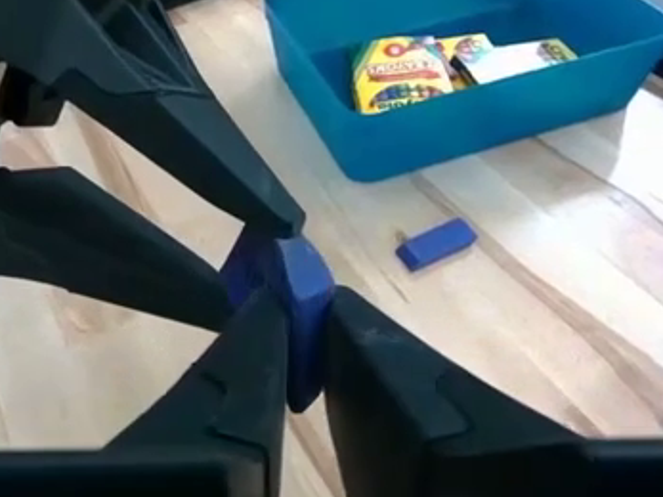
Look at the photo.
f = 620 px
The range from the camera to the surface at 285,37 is 46.5 cm.
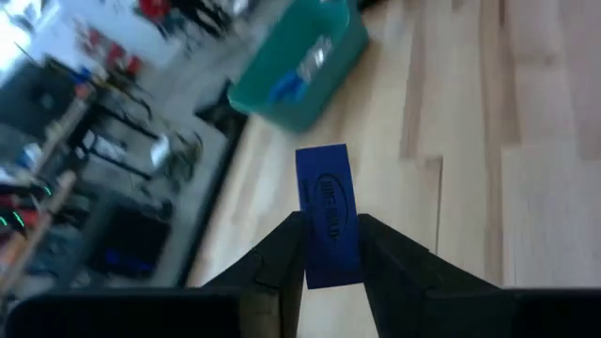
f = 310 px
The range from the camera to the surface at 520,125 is 23.1 cm.
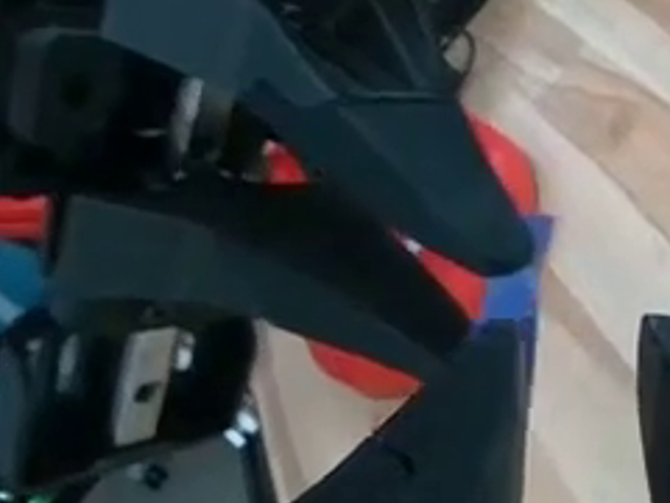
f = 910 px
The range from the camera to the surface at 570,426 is 34.3 cm.
